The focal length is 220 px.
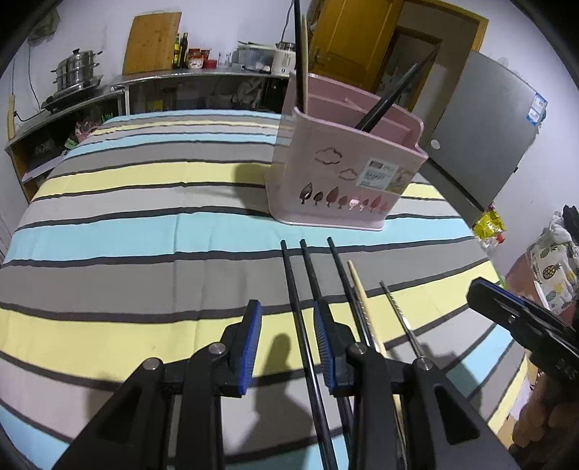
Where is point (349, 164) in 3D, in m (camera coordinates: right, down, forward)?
(0.055, -0.075, 0.182)

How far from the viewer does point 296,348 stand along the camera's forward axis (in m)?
0.147

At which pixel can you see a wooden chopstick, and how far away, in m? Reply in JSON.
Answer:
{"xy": [358, 286], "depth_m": 0.193}

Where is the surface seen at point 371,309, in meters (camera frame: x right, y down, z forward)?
(0.075, 0.054, 0.182)

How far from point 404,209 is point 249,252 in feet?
0.820

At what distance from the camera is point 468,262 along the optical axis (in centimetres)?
26.6

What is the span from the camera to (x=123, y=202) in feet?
0.610

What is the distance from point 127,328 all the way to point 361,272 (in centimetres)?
20.7

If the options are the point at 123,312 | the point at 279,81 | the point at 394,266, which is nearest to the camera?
the point at 123,312

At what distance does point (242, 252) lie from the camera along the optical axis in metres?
0.187

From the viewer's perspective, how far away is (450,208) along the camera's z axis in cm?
35.6

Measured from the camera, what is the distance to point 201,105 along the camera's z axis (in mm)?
1207

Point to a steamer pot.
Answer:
(76,72)

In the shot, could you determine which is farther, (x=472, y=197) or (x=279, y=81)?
(x=279, y=81)

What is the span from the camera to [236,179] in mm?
251

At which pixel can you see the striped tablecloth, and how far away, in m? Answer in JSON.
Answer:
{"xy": [127, 231], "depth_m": 0.167}

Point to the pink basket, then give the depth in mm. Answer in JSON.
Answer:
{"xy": [337, 181], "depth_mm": 198}

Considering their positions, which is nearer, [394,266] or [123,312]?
[123,312]

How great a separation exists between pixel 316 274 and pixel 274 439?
0.451ft

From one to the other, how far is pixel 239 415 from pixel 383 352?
0.120 m

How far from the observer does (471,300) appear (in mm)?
110
